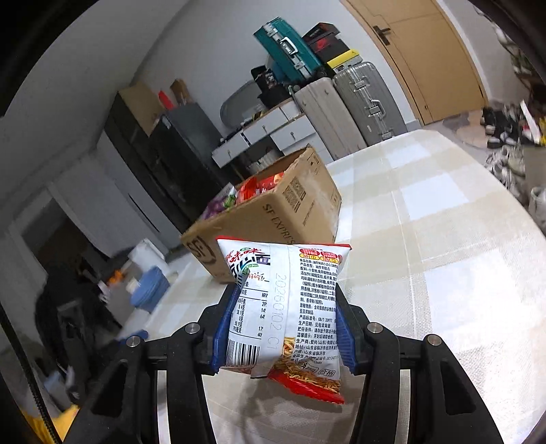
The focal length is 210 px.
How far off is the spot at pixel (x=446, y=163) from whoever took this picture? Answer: Around 9.1 in
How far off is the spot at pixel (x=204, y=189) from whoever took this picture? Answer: Around 87.1 in
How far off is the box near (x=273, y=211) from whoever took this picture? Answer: Around 7.5 in
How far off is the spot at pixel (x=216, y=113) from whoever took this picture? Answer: Around 81.1 in
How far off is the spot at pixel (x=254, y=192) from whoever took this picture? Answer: Around 9.8 in
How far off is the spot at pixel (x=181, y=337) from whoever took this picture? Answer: Around 2.4 in
